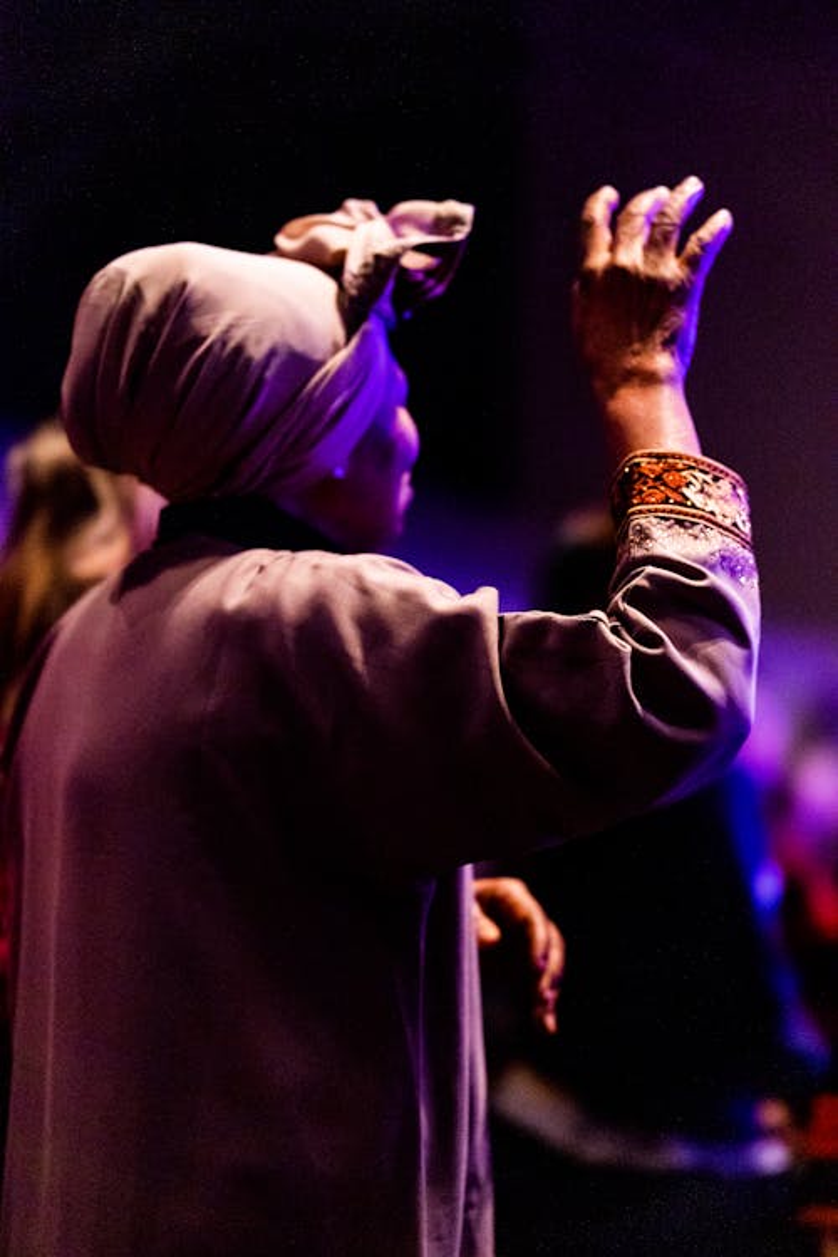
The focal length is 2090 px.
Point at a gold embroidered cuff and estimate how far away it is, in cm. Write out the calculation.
Position in the image: (681, 491)
Endpoints: (614, 478), (748, 506)
Size in the image = √((748 - 614)² + (506 - 478)²) = 137 px
Physical size ≈ 9.0 cm
Depth = focal length × physical size / size in the image = 2090 × 9.0 / 137 = 137.3 cm
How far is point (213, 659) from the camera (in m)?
1.398
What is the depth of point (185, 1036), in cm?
139.5
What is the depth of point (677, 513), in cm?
135.0
